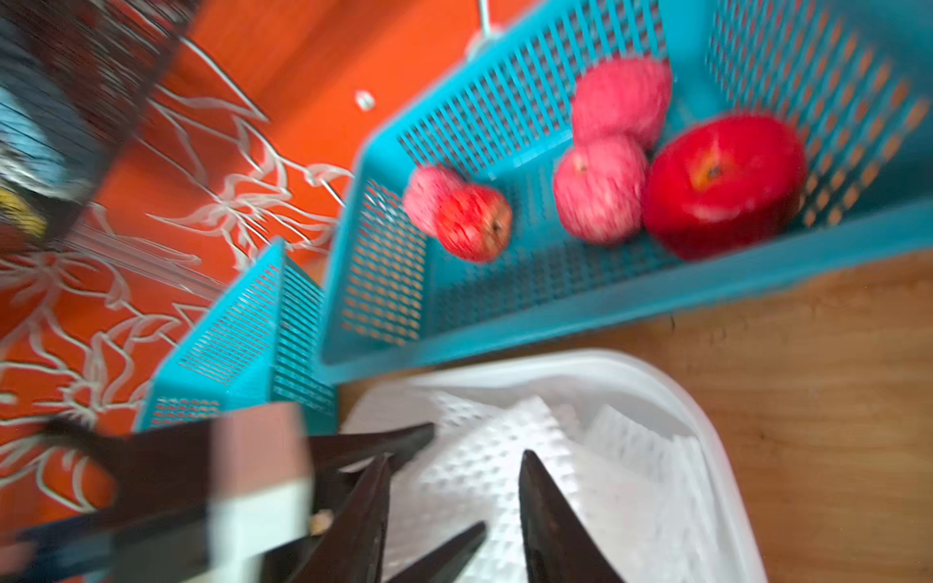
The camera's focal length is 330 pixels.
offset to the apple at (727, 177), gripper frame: 135 millimeters to the right, 60 millimeters up, 108 millimeters forward
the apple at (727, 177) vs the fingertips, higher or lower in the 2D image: higher
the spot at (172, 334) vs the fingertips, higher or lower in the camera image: higher
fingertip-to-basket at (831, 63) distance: 228 millimeters
